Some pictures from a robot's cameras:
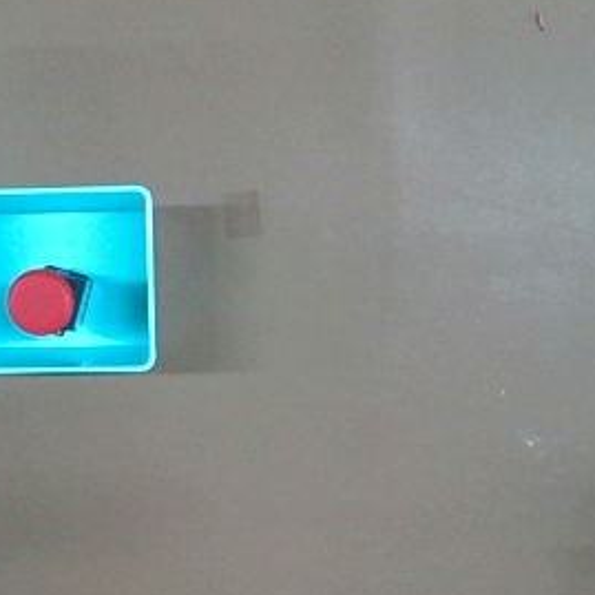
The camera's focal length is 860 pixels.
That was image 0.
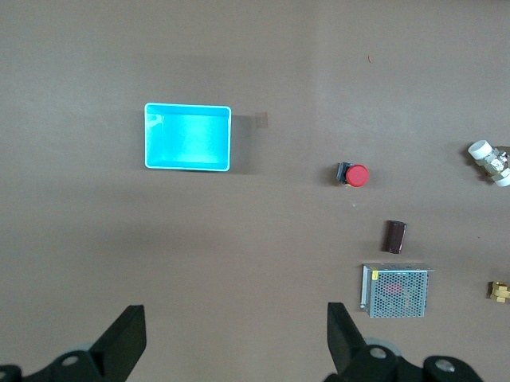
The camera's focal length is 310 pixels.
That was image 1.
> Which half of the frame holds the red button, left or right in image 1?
Right
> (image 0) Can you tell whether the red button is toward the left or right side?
Left
